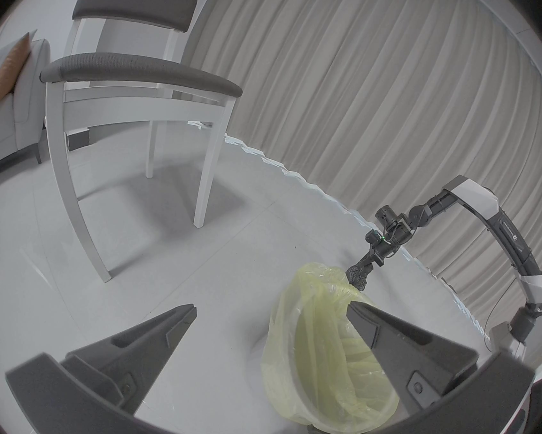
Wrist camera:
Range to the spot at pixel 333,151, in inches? roughly 47.6 inches
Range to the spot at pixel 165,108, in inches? roughly 8.5 inches
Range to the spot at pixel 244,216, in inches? roughly 27.7 inches
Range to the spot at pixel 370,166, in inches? roughly 44.1 inches
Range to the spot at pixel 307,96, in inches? roughly 43.9 inches
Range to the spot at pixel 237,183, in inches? roughly 35.3 inches
